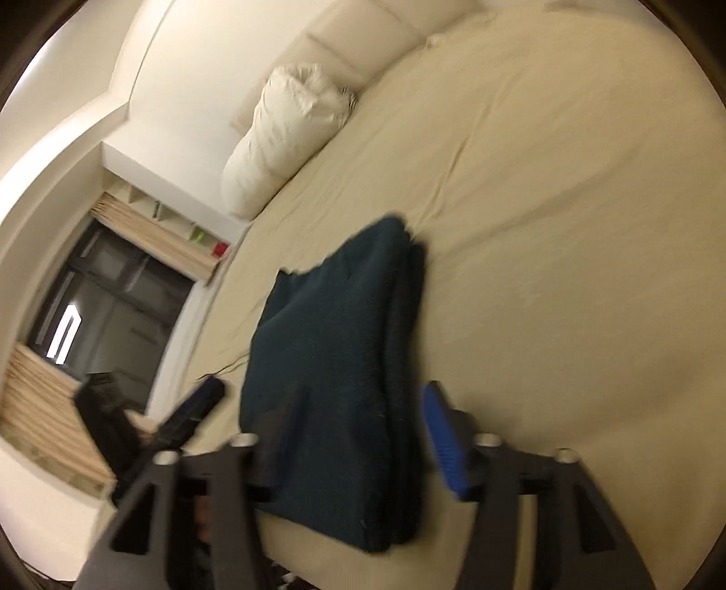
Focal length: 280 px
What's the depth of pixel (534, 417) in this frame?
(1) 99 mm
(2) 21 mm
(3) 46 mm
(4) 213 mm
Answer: (1)
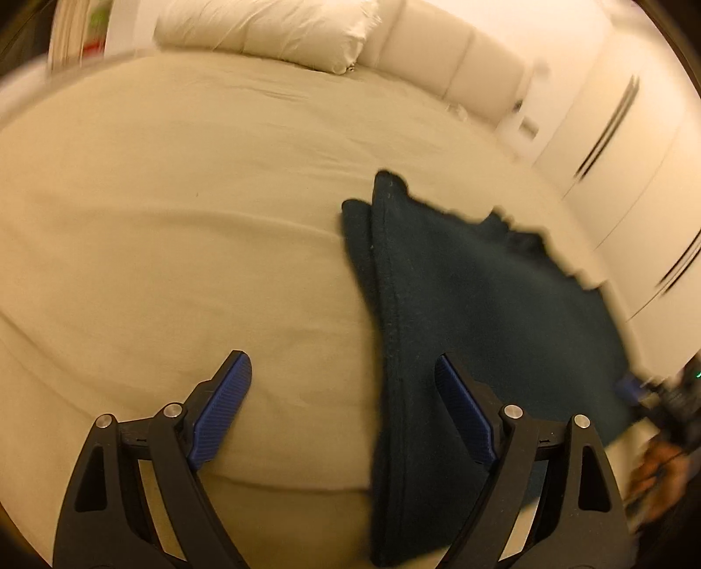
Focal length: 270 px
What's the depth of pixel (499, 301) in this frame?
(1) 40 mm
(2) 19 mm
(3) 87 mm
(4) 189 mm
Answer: (4)
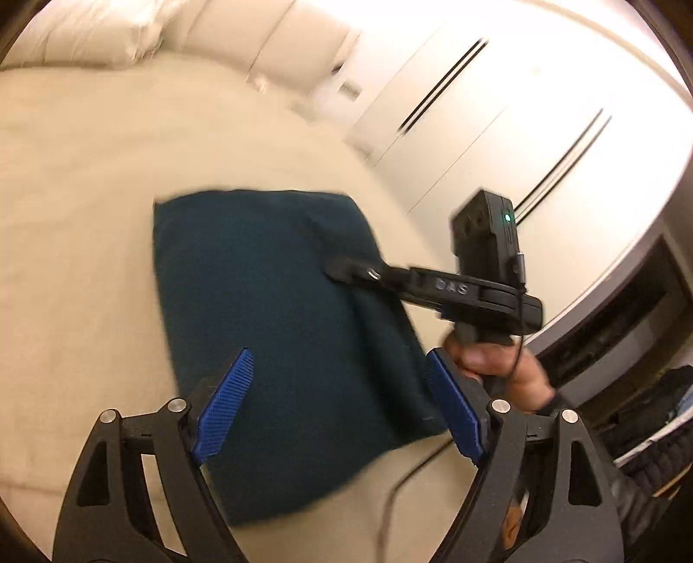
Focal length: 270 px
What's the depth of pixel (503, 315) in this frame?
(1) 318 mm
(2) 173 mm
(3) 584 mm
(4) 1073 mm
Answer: (2)
